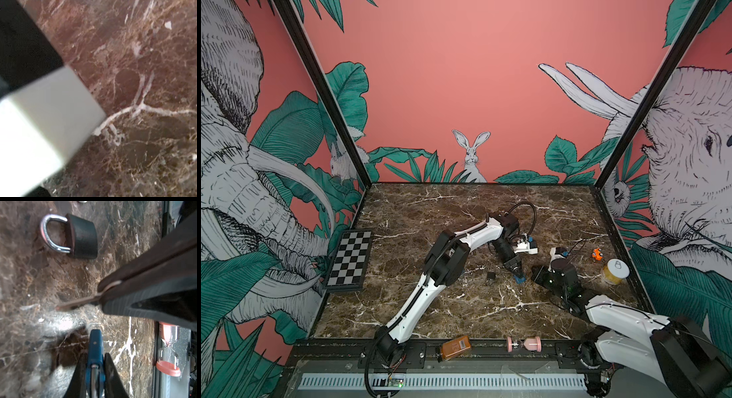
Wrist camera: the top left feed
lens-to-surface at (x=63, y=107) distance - 6.9 cm
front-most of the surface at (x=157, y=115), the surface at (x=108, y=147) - The surface at (x=157, y=115)
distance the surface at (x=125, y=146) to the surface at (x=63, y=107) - 11.7 cm
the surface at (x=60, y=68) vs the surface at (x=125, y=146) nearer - The surface at (x=60, y=68)
